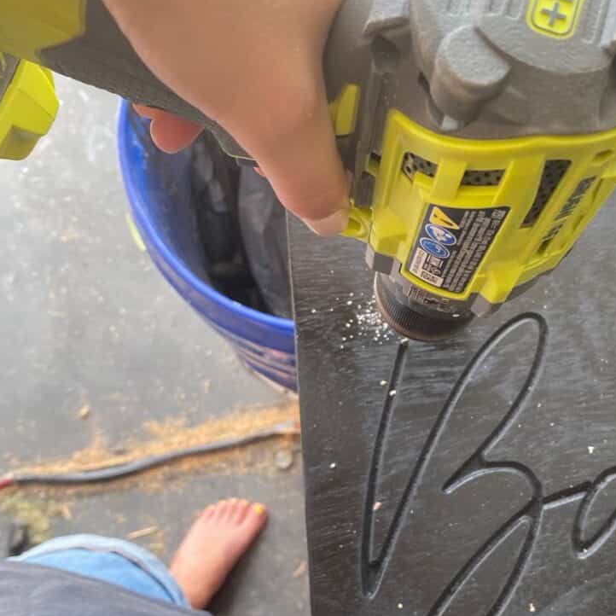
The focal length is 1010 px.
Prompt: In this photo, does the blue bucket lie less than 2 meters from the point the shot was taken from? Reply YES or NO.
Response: YES

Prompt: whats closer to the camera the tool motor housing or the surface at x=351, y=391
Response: the tool motor housing

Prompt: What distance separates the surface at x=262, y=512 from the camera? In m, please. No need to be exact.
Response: 0.93 meters

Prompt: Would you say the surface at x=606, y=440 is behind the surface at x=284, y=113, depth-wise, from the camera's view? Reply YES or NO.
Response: YES

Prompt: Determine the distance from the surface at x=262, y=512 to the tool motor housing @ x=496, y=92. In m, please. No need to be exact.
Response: 0.62 meters

